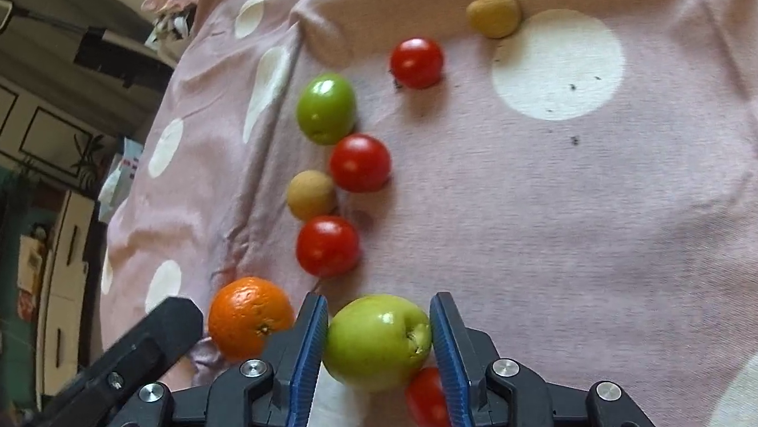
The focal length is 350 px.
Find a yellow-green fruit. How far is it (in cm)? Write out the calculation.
Pixel: (311, 192)
Edges: (287, 202), (334, 186)
Span in the image = √((334 − 287)² + (202 − 186)²) = 50 px
Physical span ≈ 2.5 cm
Depth = focal length × physical span / span in the image = 350 × 2.5 / 50 = 17.5 cm
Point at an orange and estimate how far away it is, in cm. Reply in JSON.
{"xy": [250, 308], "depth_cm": 14.4}
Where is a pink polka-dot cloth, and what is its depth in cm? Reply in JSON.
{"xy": [615, 181], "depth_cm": 11.1}
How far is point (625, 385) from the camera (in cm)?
8.6
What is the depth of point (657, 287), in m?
0.091
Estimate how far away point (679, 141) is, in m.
0.099
